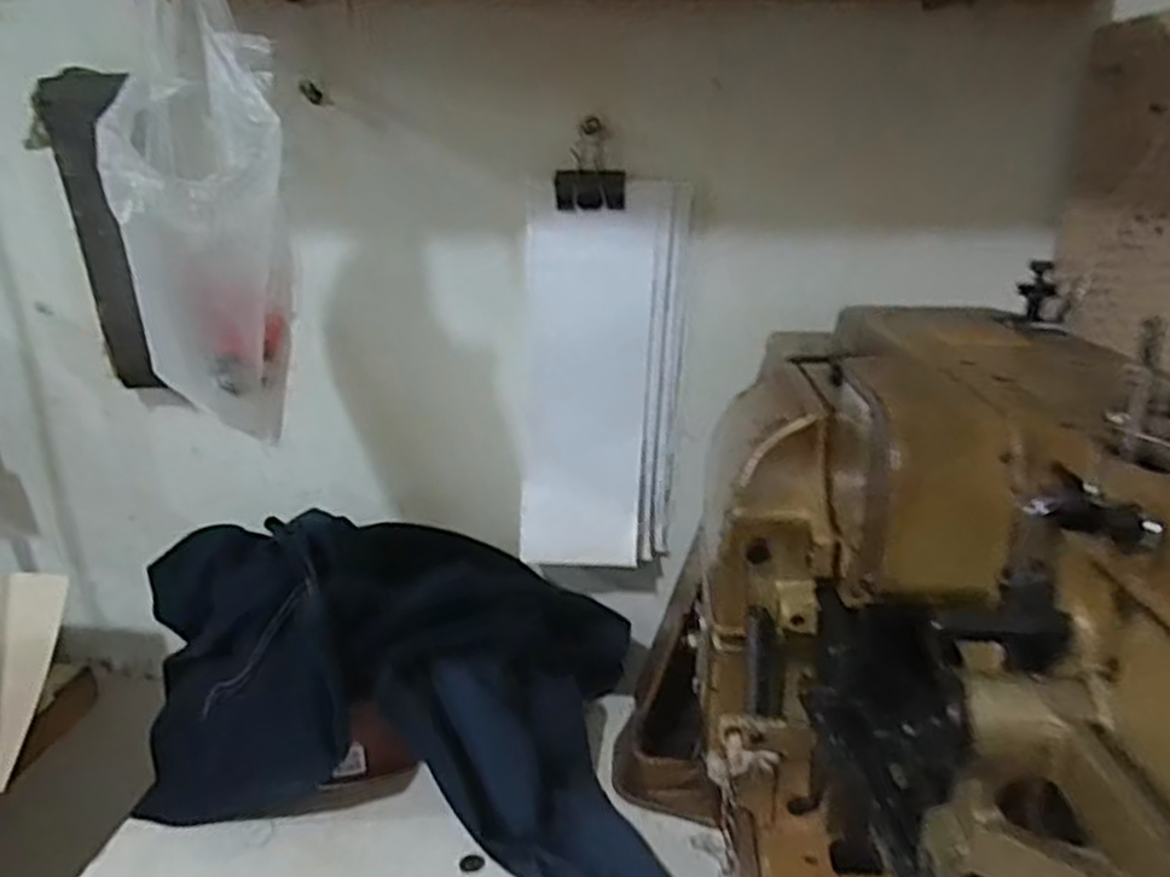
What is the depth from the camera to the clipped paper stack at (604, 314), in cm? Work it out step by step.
Edge pixels: (598, 116), (584, 566)
Actual span parallel to the image plane ≈ 34.7 cm
Span in pixels = √((598 − 584)² + (566 − 116)²) = 450 px
Focal length ≈ 840 px
Distance = focal length × actual span ÷ span in pixels = 840 × 34.7 ÷ 450 = 64.8 cm
